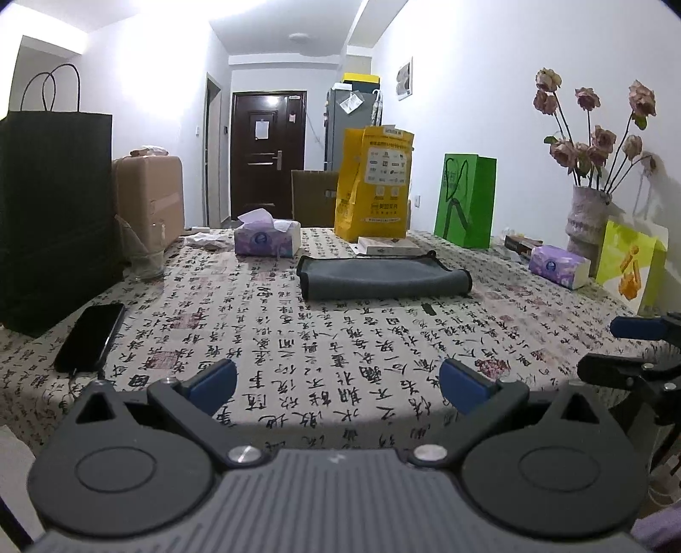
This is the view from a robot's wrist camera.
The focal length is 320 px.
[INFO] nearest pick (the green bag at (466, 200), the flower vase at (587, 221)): flower vase
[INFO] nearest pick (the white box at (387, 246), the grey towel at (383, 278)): grey towel
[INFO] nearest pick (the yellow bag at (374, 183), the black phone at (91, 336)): black phone
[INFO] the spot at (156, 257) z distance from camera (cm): 52.9
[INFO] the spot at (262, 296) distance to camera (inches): 18.9
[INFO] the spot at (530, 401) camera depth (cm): 8.0
